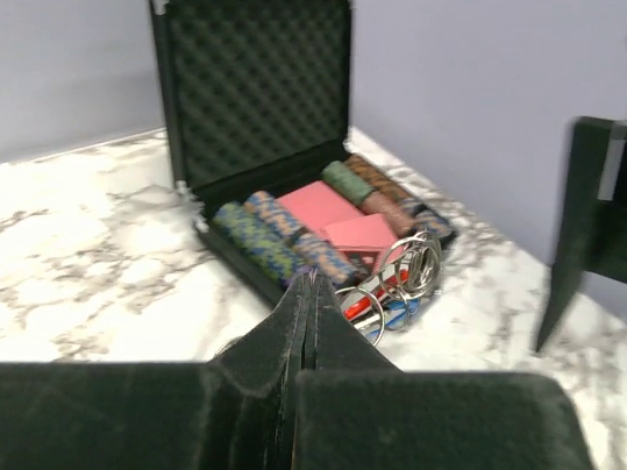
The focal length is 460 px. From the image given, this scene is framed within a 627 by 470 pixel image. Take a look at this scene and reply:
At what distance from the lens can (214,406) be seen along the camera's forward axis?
0.040 m

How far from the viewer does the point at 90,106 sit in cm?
53.5

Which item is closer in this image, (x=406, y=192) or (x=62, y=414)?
(x=62, y=414)

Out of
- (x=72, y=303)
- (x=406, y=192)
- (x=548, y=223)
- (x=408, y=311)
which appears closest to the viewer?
(x=72, y=303)

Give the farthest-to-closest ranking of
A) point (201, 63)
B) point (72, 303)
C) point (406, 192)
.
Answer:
point (406, 192)
point (201, 63)
point (72, 303)

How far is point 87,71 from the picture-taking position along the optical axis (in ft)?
1.660

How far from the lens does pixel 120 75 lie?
53.9 centimetres

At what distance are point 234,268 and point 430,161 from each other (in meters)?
0.461

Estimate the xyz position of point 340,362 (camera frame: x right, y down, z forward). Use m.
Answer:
(0.005, 0.023, 0.081)

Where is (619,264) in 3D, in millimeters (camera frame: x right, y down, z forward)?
(180, 17, 258)

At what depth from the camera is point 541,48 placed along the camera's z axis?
0.630 metres

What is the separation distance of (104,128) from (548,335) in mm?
539

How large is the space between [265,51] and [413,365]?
1.250 feet

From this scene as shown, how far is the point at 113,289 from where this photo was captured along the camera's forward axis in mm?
423

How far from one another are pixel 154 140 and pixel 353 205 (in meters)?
0.275

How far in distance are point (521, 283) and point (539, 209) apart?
0.474ft

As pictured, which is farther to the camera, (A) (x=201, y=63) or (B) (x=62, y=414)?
(A) (x=201, y=63)

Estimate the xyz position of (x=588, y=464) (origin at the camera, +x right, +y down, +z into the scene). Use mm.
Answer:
(18, 15, 30)

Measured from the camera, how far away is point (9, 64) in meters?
0.443

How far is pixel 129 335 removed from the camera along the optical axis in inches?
15.57

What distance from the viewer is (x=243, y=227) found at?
472 mm

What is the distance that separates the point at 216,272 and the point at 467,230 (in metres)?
0.407

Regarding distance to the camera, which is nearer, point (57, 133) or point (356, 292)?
point (356, 292)
